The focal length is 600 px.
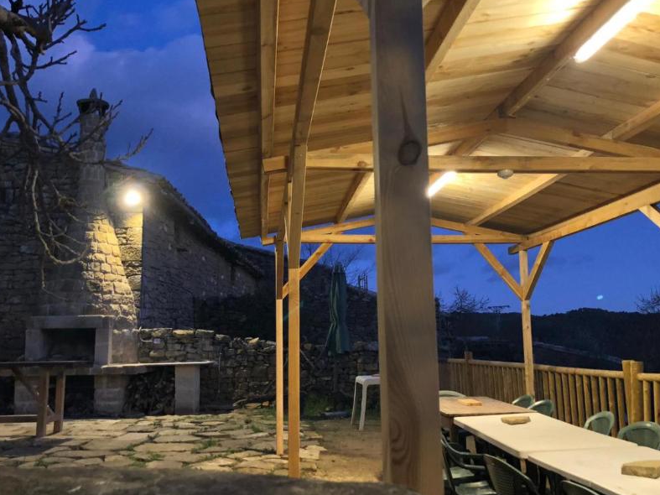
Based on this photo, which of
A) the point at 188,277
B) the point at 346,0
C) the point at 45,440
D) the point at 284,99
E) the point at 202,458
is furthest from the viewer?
the point at 188,277

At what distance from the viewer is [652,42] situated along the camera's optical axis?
337cm

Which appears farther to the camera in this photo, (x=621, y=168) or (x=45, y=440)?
(x=45, y=440)

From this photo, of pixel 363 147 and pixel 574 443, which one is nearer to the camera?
pixel 574 443

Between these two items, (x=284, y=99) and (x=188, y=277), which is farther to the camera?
(x=188, y=277)

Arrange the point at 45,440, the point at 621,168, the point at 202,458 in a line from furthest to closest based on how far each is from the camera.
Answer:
the point at 45,440 > the point at 202,458 > the point at 621,168

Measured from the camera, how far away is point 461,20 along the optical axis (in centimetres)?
283

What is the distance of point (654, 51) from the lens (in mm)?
3455

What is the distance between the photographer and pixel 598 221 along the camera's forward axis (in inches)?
254

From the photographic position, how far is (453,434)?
5250 millimetres

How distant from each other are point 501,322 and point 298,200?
16.7m

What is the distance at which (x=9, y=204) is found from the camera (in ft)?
40.6

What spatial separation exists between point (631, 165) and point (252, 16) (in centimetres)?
332

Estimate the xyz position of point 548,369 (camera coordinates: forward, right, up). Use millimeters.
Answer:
(7514, 2776, -1553)

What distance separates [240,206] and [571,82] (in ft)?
11.4

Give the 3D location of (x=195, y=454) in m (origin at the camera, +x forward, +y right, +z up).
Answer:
(6.76, -1.49, -2.31)

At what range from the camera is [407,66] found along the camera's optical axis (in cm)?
148

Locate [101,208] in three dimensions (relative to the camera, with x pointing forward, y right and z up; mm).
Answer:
(12049, -4503, 771)

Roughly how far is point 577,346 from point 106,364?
14.2 metres

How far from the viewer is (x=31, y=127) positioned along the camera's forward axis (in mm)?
4070

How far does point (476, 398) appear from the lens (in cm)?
655

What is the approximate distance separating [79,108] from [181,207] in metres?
2.94

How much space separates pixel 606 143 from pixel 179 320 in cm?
1135
